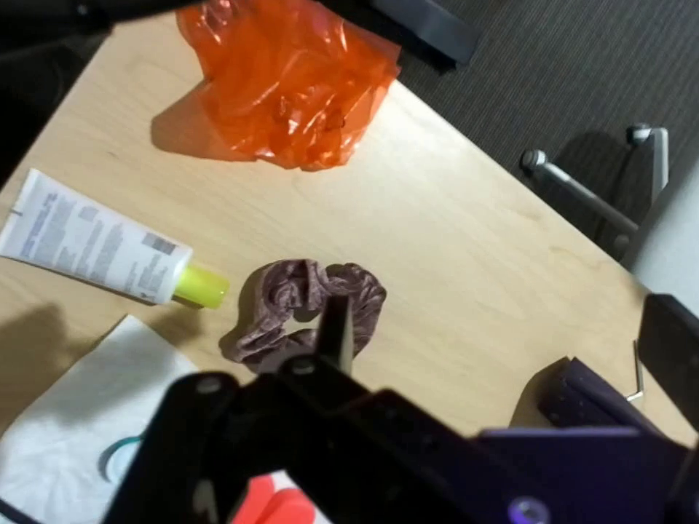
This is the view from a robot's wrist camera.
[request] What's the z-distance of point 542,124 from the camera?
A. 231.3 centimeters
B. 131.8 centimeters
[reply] B
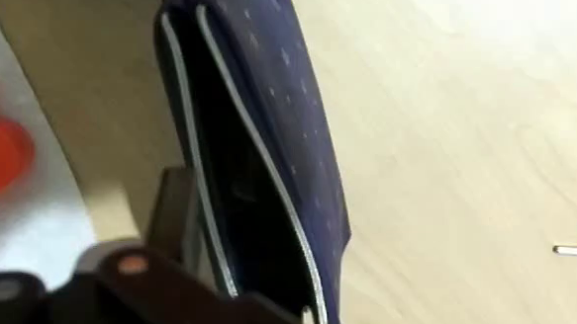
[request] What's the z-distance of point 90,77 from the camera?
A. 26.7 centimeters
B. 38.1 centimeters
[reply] B
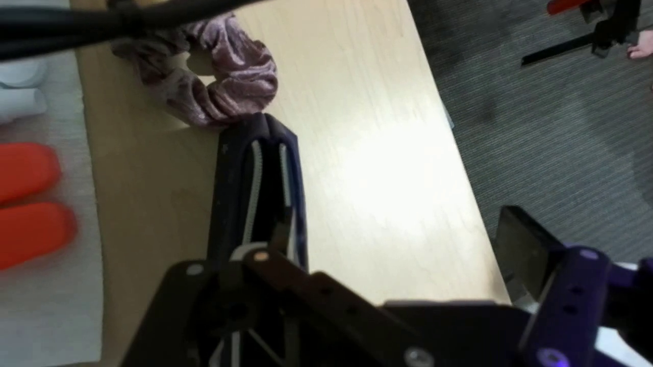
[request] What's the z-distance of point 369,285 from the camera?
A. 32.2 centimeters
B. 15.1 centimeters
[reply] A
